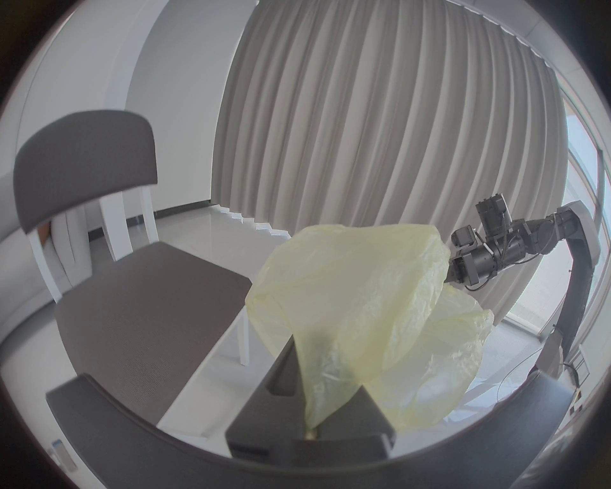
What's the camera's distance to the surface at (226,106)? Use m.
~1.4 m
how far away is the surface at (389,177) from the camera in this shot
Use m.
~1.0 m
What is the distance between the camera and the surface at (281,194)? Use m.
~1.4 m
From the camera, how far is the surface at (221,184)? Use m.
~1.7 m
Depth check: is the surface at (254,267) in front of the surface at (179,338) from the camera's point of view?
no
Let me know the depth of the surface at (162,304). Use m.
~0.3 m
